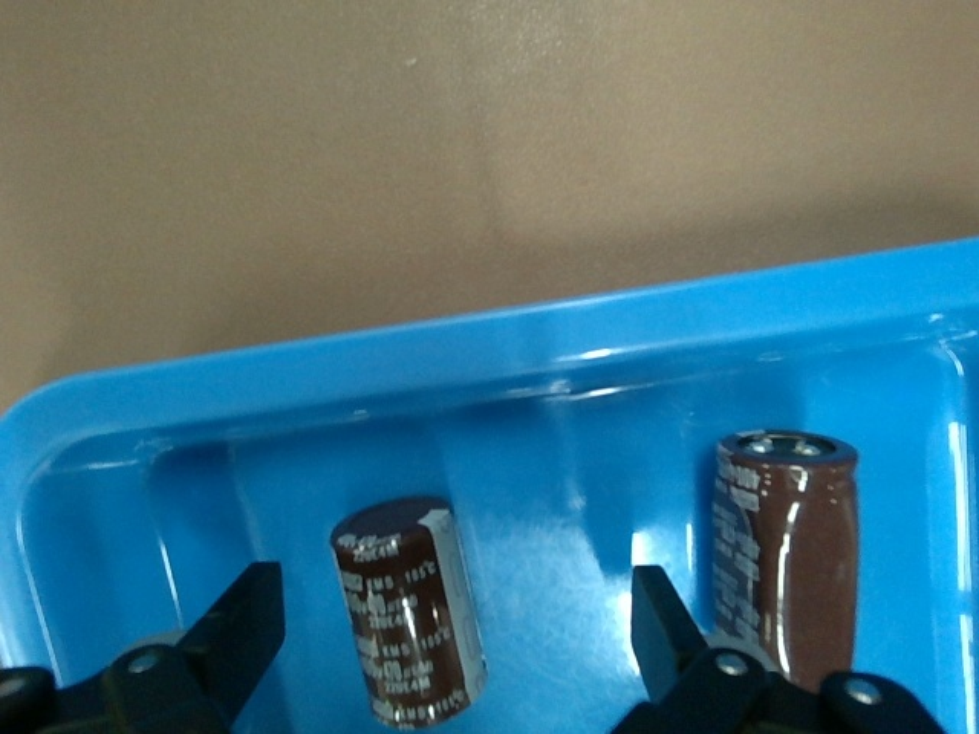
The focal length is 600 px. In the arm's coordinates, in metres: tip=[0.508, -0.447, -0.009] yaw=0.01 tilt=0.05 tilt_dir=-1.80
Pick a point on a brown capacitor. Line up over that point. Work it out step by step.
Brown capacitor: pixel (401, 612)
Spot straight below the gripper: (457, 597)
Error right in the image ≈ -0.010 m
Error up in the image ≈ 0.014 m (measured parallel to the ground, though from here the point appears below the landing spot)
Image right, in the arm's axes = (cos(yaw), sin(yaw)) = (cos(0.01), sin(0.01)) = (1.000, 0.010)
Image up, in the arm's axes = (-sin(yaw), cos(yaw)) = (-0.010, 1.000)
Move = error right · image right + error up · image up = -0.010 · (1.000, 0.010) + 0.014 · (-0.010, 1.000) = (-0.010, 0.014) m
Target = tip + move = (0.508, -0.447) + (-0.010, 0.014) = (0.498, -0.433) m
Length of the move = √((-0.010)² + 0.014²) = 0.017 m
Lined up already (within 0.02 m)? 0.017 < 0.02, so yes
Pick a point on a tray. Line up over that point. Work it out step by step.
Tray: pixel (459, 344)
Spot straight below the gripper: (457, 597)
Error right in the image ≈ 0.006 m
Error up in the image ≈ 0.073 m
Image right, in the arm's axes = (cos(yaw), sin(yaw)) = (cos(0.01), sin(0.01)) = (1.000, 0.010)
Image up, in the arm's axes = (-sin(yaw), cos(yaw)) = (-0.010, 1.000)
Move = error right · image right + error up · image up = 0.006 · (1.000, 0.010) + 0.073 · (-0.010, 1.000) = (0.005, 0.073) m
Target = tip + move = (0.508, -0.447) + (0.005, 0.073) = (0.513, -0.374) m
Length of the move = √(0.005² + 0.073²) = 0.073 m
Lined up already (within 0.02 m)? 0.073 ≥ 0.02, so no
